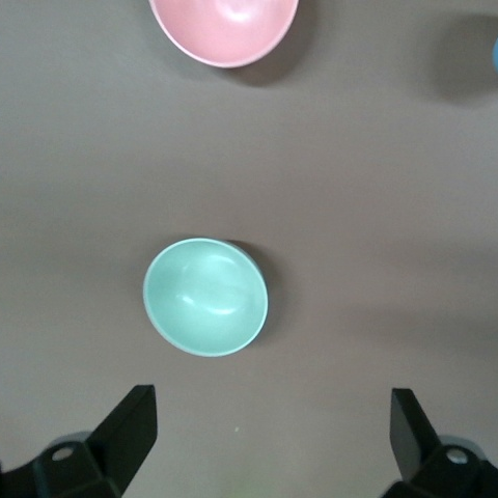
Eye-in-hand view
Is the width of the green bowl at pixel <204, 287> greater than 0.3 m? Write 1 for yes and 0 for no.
0
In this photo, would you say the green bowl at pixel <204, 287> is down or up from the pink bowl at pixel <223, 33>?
Down
